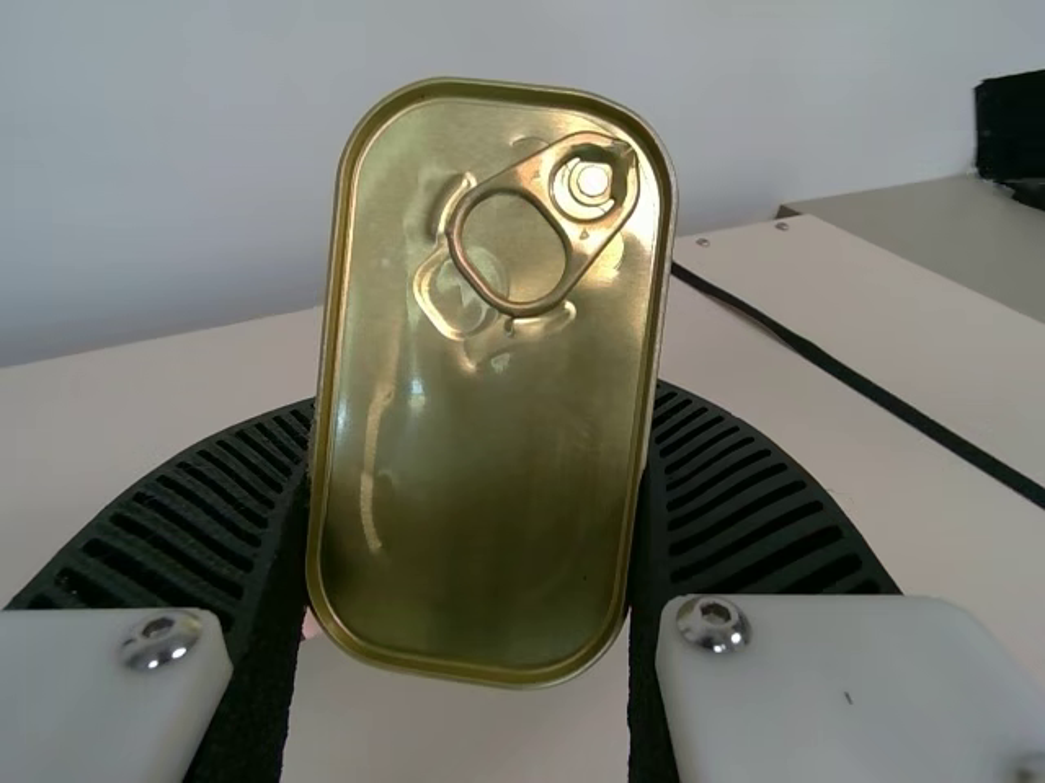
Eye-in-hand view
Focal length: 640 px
viewer distance to the black strip ... 0.442 m
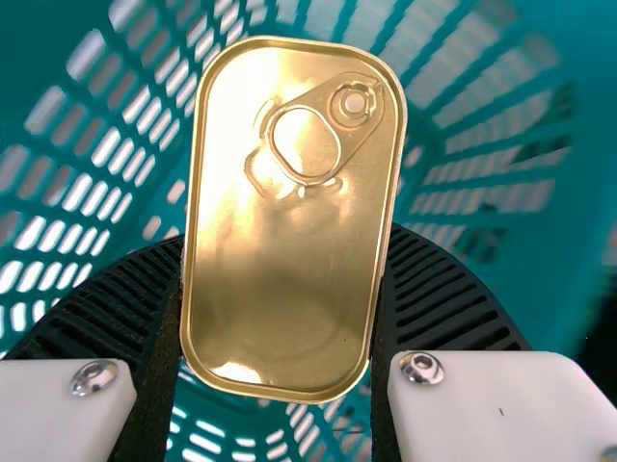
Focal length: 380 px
viewer distance to the gold-rimmed metal can ... 0.097 m
